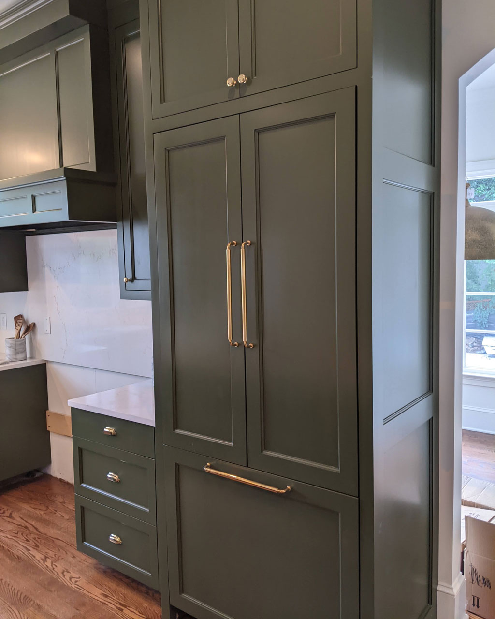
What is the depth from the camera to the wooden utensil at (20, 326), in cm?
375.6
